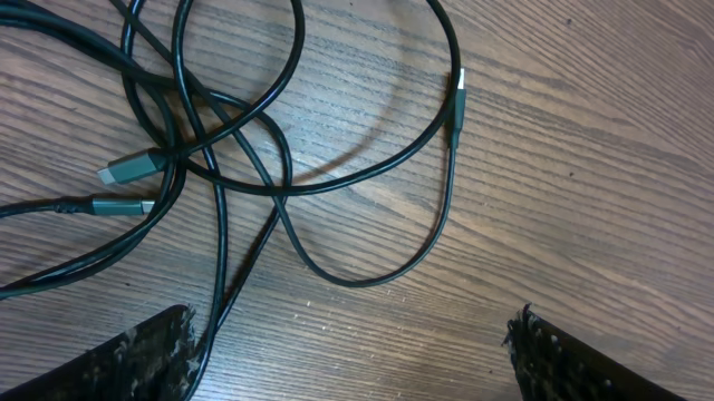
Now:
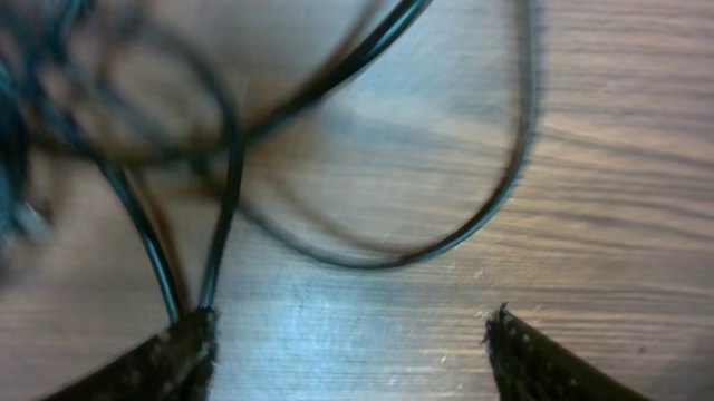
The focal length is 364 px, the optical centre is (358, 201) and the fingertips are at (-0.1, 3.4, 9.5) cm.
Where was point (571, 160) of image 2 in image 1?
[464, 241]
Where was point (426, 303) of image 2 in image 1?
[369, 313]
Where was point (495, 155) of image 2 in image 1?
[423, 229]
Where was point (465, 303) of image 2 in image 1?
[393, 318]
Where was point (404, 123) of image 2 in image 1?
[378, 201]
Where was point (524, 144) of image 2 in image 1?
[440, 225]
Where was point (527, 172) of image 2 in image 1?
[440, 240]
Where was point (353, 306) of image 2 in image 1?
[325, 308]
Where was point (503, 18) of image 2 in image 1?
[436, 158]
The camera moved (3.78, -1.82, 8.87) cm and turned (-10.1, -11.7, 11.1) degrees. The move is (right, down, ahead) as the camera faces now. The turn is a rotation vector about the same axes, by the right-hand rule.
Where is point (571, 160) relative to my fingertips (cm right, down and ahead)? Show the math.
Match in image 1: (464, 241)
Lens distortion: small, but there's too little parallax to triangulate reliably
Estimated depth: about 14.6 cm
Right of the camera = (x - centre x) * depth / focal length = (571 - 358) * 14.6 / 364 = 8.5 cm
Down from the camera = (y - centre y) * depth / focal length = (160 - 201) * 14.6 / 364 = -1.6 cm
Offset = (right, down, depth) - fingertips = (8.5, -1.6, 14.6) - (-0.1, 3.4, 9.5) = (8.6, -5.0, 5.1) cm
Would the fingertips close on that exact spot? no
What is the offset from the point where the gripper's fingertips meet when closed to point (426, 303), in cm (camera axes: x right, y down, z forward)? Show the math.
Match in image 1: (369, 313)
Lens distortion: small
Without the rotation = (369, 313) rotated by (10.1, 11.7, -11.1) degrees = (458, 237)
Disparity in y = 237 - 303 = -66 px
Pixels from centre = 237 - 201 = 36 px
Depth = (focal length * move down - pixels from centre * move ahead) / disparity = (364 * (-1.82) - 36 * 8.87) / (-66) = (-662.48 - 319.32) / (-66) = -981.8 / (-66) = 14.9 cm
Right of the camera = (x - centre x) * depth / focal length = (426 - 358) * 14.9 / 364 = 2.8 cm
Down from the camera = (y - centre y) * depth / focal length = (303 - 201) * 14.9 / 364 = 4.2 cm
Offset = (right, down, depth) - fingertips = (2.8, 4.2, 14.9) - (-0.1, 3.4, 9.5) = (2.9, 0.8, 5.4) cm
Would the fingertips close on that exact spot? no
